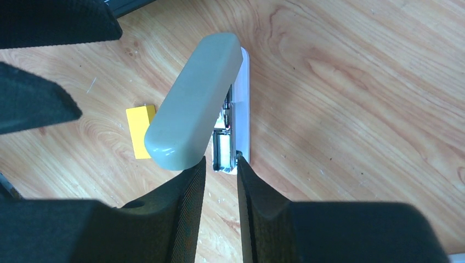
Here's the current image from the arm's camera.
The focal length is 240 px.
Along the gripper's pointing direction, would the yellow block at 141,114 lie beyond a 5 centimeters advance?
Yes.
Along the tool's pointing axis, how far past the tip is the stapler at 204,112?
Approx. 0.005 meters.
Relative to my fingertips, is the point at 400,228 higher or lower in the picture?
Lower.
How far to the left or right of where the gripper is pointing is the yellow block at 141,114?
0.078 meters to the left.
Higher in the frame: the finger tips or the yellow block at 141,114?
The yellow block at 141,114.
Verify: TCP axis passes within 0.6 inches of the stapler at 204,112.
No.
